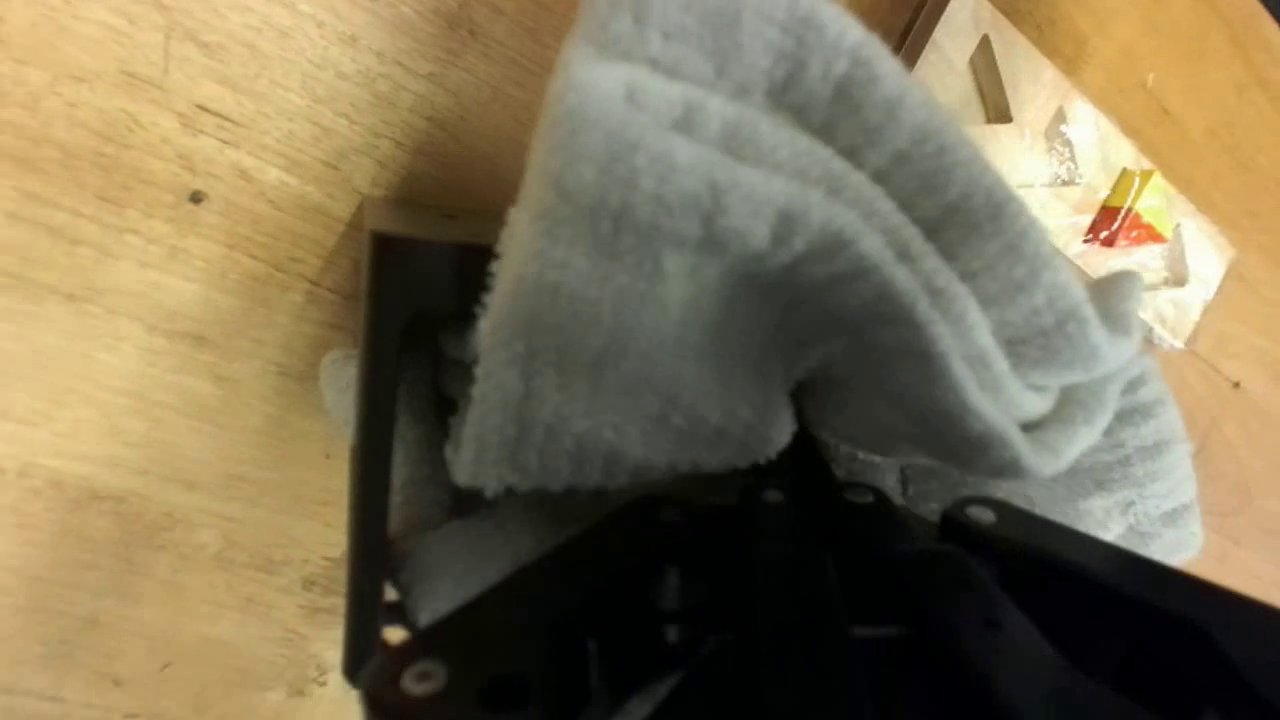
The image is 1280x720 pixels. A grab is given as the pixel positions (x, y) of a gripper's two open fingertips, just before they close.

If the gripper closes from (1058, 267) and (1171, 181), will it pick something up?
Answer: Yes

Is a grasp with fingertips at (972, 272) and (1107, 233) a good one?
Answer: No

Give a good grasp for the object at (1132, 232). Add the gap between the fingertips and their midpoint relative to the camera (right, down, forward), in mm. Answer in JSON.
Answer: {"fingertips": [[1099, 271], [1136, 141]], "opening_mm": 54, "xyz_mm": [200, -66, 310]}

